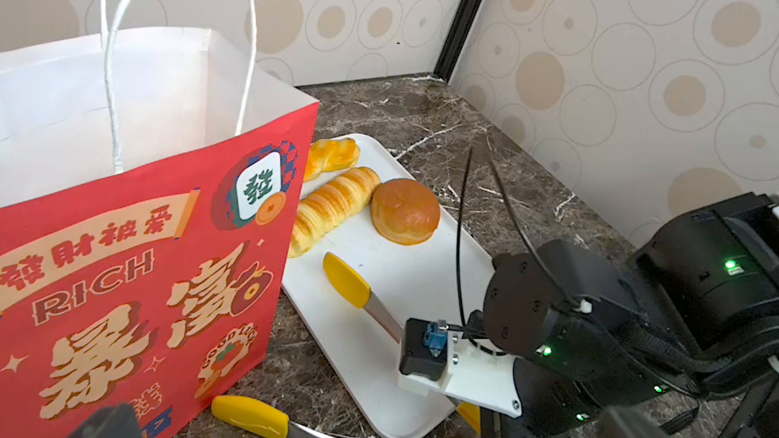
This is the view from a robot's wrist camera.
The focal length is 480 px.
Does the red paper bag at pixel (82, 274) have to shift right or left so it's in the horizontal middle of the photo?
Answer: right
Tell me whether the red paper bag at pixel (82, 274) has to head closer to the camera or farther from the camera to reach the round brown bun.
Answer: farther
Is the width of the round brown bun smaller than 6.3 cm? Write 1 for yes and 0 for no.
Answer: 0
Please say whether the red paper bag at pixel (82, 274) appears left or right of the round brown bun in the photo.
Answer: left
